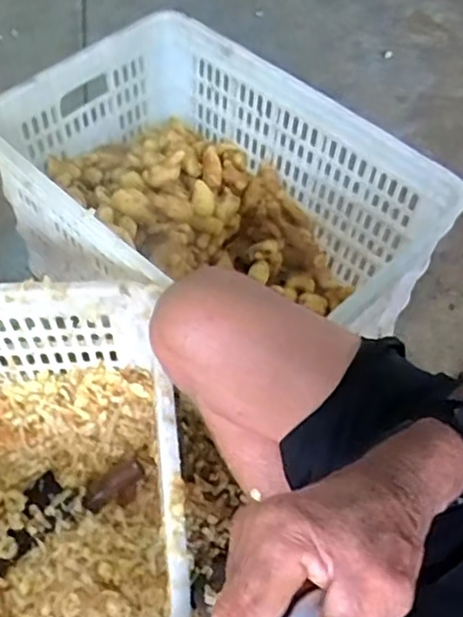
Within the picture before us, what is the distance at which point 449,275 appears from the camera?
104.1 centimetres

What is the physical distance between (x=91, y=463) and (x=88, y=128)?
1.686 feet

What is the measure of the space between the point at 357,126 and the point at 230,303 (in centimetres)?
42.1

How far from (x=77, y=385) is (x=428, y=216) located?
48.7 cm

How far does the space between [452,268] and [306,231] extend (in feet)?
0.870

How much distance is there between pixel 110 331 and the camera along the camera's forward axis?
27.27 inches

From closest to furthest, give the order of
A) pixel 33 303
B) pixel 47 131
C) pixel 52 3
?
pixel 33 303
pixel 47 131
pixel 52 3

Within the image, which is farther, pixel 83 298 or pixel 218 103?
pixel 218 103

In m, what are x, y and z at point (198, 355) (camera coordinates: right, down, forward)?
(-0.027, 0.038, 0.497)

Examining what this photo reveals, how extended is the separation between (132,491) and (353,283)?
1.585ft

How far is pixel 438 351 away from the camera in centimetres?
94.6

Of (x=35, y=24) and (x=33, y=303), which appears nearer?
(x=33, y=303)

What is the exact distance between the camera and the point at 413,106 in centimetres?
132.7

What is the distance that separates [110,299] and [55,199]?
163 mm

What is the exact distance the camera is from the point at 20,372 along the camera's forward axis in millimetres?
755

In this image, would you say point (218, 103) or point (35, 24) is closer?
point (218, 103)

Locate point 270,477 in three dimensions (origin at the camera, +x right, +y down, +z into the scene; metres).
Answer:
(0.033, 0.146, 0.529)

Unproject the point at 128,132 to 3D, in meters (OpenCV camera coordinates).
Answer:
(-0.168, -0.283, 1.016)

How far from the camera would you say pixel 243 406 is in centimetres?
49.8

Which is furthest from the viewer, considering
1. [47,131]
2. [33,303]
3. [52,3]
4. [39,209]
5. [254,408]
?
[52,3]

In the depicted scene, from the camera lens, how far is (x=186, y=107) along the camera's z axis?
40.26 inches

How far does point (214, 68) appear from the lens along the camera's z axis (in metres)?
0.933

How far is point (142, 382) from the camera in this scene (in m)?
0.749
